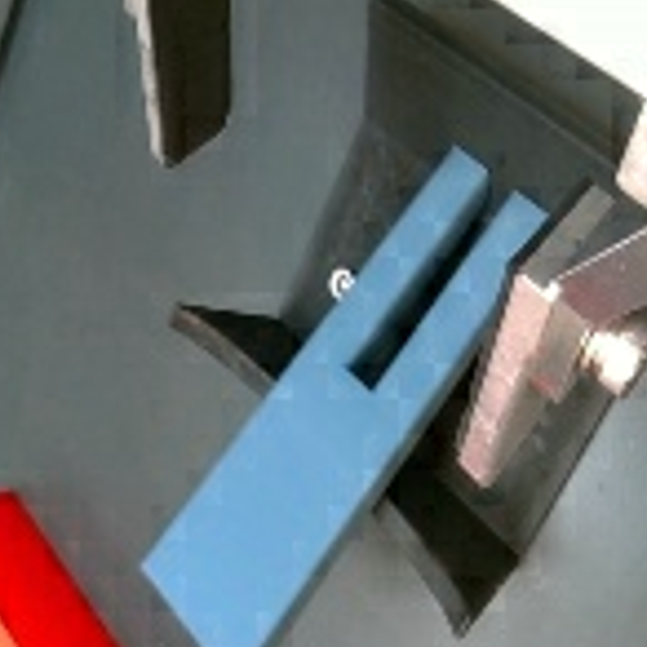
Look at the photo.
Out of the fixture at pixel column 489, row 542 and the surface at column 188, row 463, closest to the camera is the fixture at pixel column 489, row 542.
Out of the surface at column 485, row 19 and the surface at column 206, row 613, closest to the camera is the surface at column 206, row 613.
Out of the surface at column 609, row 556 and the surface at column 188, row 254, closest to the camera is the surface at column 609, row 556.
The estimated depth of the surface at column 542, row 596 from the camera is 10 inches.
From the lens, the surface at column 445, row 334 is about 9 inches away.
